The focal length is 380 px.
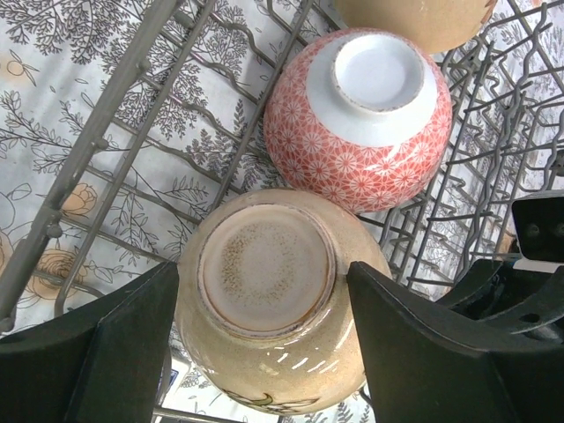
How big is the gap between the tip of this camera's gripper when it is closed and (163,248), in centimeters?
9.5

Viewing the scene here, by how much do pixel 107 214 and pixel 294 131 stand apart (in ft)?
0.364

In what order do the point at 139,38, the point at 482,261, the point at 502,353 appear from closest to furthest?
1. the point at 502,353
2. the point at 139,38
3. the point at 482,261

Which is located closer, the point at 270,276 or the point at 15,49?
the point at 270,276

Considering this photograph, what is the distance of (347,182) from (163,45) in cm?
13.0

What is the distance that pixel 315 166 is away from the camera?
20.7 cm

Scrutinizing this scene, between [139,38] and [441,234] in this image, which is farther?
[441,234]

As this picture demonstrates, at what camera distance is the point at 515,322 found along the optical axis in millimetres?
178

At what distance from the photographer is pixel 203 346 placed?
146mm

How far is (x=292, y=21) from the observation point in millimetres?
261

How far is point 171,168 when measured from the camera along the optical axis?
0.723ft

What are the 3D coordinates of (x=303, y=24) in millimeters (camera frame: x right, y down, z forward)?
(15, -132, 267)

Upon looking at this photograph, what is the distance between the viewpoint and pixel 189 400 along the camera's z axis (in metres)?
0.237

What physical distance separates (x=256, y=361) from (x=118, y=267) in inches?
4.23

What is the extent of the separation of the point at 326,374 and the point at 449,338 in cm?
7.9

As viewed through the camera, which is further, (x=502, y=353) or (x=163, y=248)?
(x=163, y=248)

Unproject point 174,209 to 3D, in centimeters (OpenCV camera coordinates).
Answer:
(-6.4, -0.1, 22.3)

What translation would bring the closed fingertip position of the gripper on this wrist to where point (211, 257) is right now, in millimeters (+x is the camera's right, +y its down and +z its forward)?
(-20, -3, -6)

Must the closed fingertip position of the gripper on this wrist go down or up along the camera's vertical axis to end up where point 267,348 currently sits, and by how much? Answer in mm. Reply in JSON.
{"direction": "down", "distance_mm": 30}

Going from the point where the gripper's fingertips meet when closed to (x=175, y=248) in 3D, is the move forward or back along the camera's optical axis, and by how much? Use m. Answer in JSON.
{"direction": "forward", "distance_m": 0.076}

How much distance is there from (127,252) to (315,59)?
0.148 meters

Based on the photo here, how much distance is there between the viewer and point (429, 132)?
201 millimetres

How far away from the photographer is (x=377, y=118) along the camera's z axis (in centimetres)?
19.0

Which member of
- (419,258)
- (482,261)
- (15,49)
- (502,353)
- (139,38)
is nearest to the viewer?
(502,353)

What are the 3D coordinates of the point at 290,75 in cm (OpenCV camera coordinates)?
(0.5, -7.6, 21.4)

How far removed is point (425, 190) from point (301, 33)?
183 millimetres

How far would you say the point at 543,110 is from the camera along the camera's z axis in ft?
1.593
